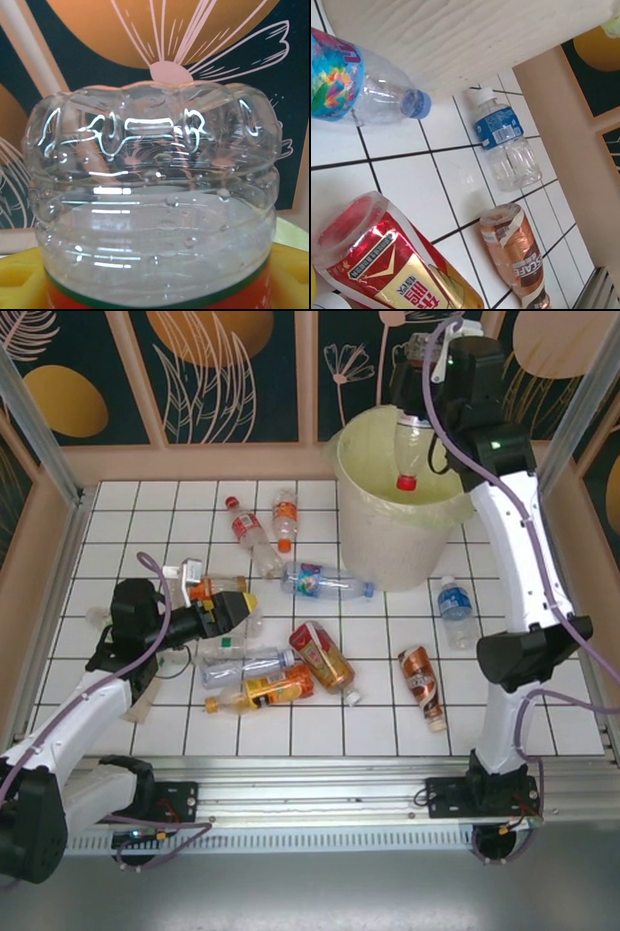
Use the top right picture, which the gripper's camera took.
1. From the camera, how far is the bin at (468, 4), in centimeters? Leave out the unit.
31.0
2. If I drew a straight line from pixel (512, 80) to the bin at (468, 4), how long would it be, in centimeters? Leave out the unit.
46.3
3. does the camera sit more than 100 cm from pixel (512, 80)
no
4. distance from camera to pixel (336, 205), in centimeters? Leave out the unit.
30.9
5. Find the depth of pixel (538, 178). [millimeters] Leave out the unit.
537
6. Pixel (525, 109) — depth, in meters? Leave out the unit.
0.761
